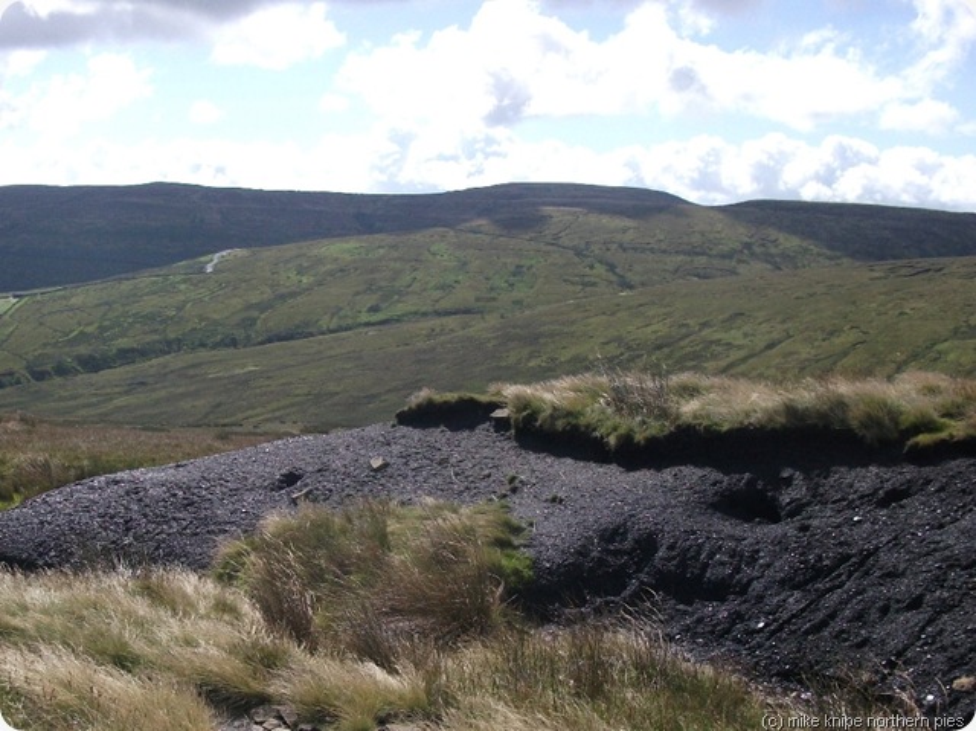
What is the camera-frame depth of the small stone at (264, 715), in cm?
669.9
